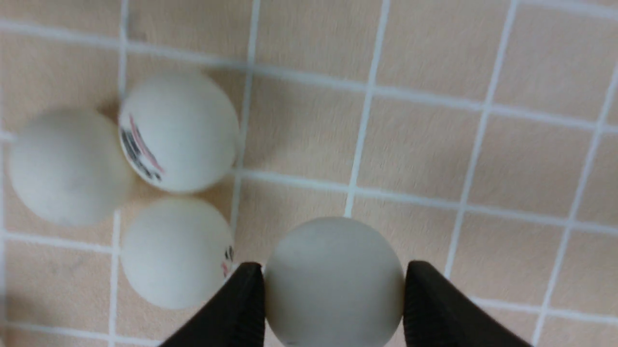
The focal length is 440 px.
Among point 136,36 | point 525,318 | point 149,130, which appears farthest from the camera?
point 525,318

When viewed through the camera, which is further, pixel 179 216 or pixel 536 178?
pixel 536 178

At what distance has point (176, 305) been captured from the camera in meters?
0.159

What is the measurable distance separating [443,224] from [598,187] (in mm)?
67

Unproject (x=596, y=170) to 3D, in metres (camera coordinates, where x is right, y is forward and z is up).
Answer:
(0.117, 0.185, 0.004)

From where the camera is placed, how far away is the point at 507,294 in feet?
0.647

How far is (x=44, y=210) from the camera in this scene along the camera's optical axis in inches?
5.76

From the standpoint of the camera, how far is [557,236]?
192mm

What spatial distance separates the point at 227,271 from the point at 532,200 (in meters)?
0.130

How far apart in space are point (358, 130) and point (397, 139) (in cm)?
1.7

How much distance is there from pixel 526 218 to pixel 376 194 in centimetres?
6.6

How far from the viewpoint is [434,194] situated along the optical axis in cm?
18.6

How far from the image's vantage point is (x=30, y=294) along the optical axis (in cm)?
19.1

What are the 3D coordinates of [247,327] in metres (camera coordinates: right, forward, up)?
(-0.016, 0.096, -0.032)

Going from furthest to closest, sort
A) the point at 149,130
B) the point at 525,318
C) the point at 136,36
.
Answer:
1. the point at 525,318
2. the point at 136,36
3. the point at 149,130

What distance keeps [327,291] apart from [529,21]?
0.445 ft

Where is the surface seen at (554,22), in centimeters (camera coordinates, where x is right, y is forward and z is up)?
(9.1, 17.0, 6.2)

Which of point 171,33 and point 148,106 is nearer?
point 148,106

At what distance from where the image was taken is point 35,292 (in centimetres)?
19.1

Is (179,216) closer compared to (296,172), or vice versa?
(179,216)

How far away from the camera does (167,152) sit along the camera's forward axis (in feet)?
0.459

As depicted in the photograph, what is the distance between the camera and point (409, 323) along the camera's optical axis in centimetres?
11.0

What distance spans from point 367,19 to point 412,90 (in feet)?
0.107
